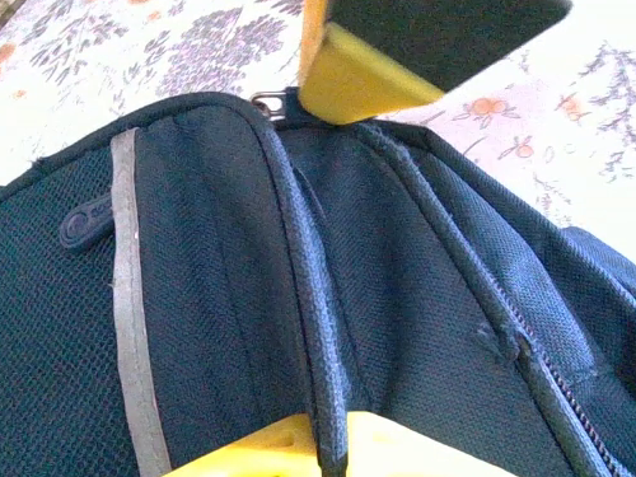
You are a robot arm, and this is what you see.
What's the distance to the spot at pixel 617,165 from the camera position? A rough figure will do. 0.25 meters
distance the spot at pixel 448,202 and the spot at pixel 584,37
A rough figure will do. 0.23 meters
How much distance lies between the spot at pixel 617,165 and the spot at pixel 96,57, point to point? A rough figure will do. 0.42 meters
